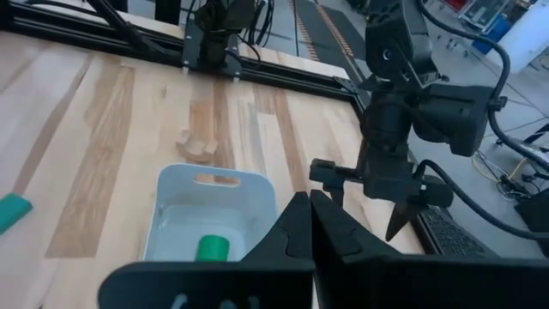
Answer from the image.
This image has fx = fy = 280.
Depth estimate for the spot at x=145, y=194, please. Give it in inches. 14.6
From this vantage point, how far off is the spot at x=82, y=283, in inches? 11.1
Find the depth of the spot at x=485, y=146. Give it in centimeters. 289.1
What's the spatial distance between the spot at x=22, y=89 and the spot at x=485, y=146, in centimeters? 357.7
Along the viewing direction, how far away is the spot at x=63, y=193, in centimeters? 33.5
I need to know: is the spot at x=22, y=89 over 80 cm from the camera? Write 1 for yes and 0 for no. 0
